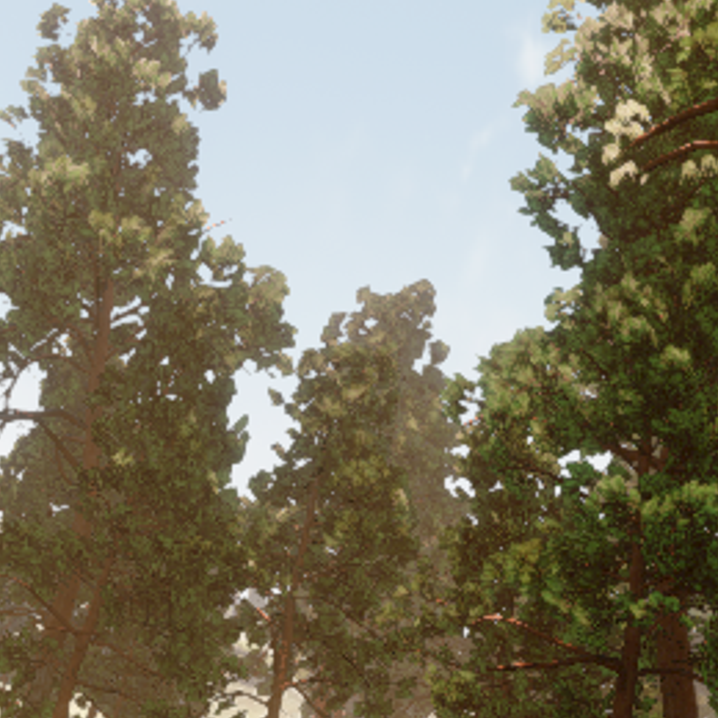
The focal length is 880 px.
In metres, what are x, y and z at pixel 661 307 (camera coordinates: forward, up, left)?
(20.48, 0.80, -5.96)

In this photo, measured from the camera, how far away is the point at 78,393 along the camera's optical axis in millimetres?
56358

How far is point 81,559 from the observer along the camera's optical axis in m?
35.2

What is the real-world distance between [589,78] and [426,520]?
98.2 feet

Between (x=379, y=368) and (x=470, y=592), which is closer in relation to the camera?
(x=470, y=592)

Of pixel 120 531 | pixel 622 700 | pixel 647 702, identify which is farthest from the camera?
pixel 120 531

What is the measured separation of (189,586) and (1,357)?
747 inches

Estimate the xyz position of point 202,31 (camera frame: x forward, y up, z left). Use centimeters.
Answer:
(5694, 1916, 998)

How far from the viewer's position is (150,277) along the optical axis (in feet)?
125

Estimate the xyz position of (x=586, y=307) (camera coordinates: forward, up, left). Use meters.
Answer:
(22.05, 0.91, -4.86)

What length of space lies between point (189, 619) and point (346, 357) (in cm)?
1440

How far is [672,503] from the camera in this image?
17197 mm

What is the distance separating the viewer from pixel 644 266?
2183 cm

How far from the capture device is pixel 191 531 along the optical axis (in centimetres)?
3439

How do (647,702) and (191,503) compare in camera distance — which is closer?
(647,702)

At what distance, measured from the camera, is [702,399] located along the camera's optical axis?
21.5 meters

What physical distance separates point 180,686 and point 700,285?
879 inches

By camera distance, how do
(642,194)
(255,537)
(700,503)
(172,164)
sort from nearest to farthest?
(700,503) < (642,194) < (255,537) < (172,164)

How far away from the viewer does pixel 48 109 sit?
48089 mm

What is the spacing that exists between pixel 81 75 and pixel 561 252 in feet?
106

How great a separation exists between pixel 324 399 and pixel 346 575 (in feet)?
26.0

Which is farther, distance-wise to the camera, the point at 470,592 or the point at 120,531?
the point at 120,531

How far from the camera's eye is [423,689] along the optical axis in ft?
189
